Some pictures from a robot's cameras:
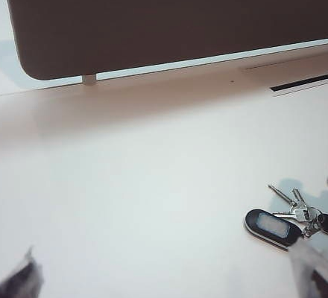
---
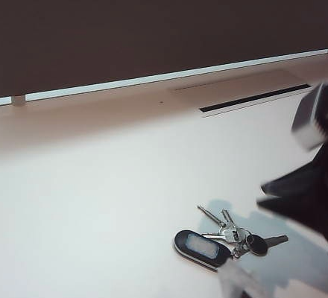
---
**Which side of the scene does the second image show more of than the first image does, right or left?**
right

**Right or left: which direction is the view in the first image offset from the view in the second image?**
left

